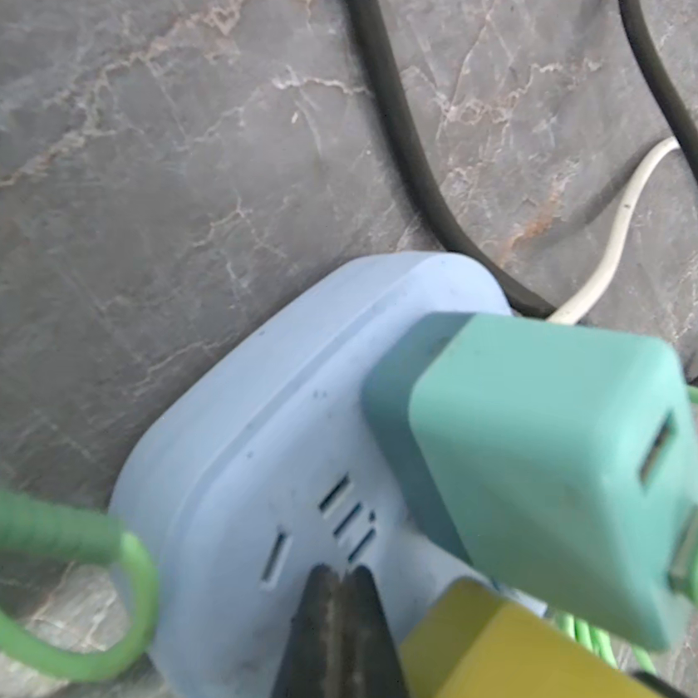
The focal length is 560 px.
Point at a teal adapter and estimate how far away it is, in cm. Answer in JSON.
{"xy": [531, 424], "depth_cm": 7.6}
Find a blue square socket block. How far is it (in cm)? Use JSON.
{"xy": [259, 489], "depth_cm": 8.8}
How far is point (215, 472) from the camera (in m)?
0.086
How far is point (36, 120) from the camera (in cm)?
9.7
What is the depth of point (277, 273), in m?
0.127
